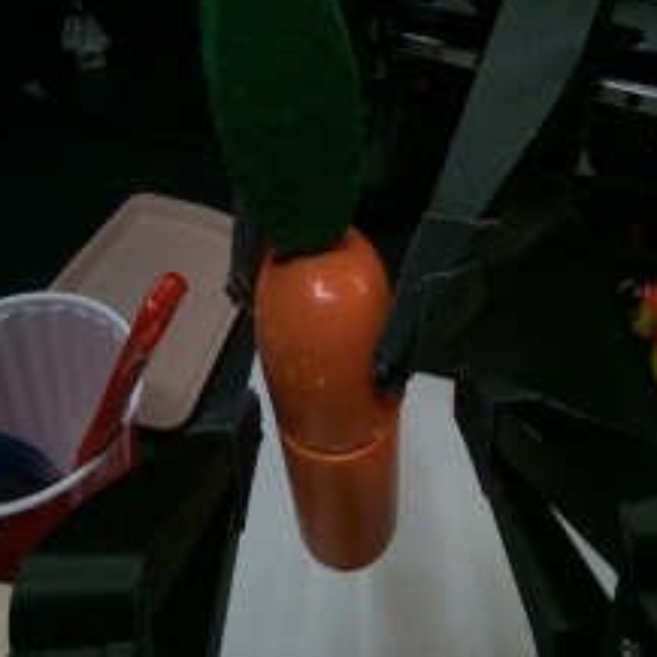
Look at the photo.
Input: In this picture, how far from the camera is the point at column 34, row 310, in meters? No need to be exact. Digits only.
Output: 0.24
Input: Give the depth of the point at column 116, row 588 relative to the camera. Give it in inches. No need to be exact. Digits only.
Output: 3
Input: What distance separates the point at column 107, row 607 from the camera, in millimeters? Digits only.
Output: 71
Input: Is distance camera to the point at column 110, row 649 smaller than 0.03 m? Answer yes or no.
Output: no
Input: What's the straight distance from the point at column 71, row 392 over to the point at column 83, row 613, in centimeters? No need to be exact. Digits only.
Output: 20
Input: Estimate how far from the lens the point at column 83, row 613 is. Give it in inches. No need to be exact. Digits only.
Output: 3
